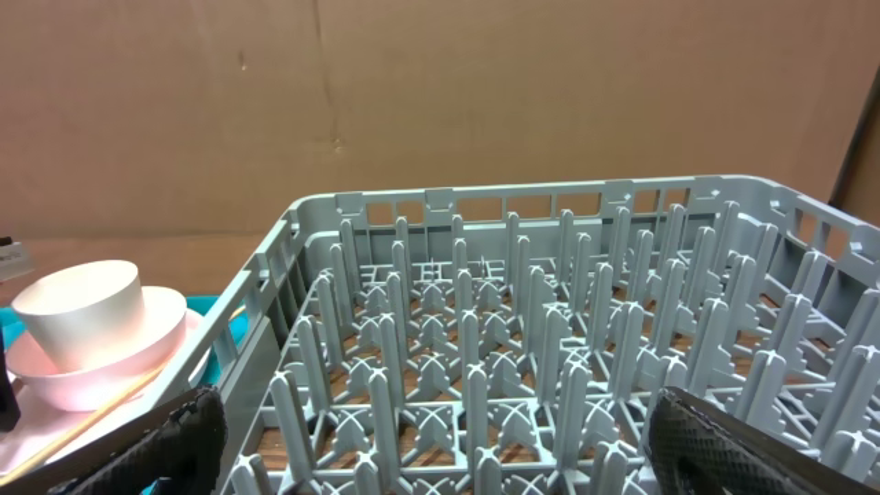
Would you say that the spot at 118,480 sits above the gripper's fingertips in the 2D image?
No.
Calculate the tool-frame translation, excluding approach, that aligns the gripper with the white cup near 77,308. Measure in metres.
The gripper should go 0.247 m left and 0.094 m down.
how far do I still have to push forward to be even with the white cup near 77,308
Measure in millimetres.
I'd say 184 mm.
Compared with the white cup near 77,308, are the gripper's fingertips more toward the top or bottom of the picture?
The gripper's fingertips are nearer the bottom of the picture than the white cup near 77,308.
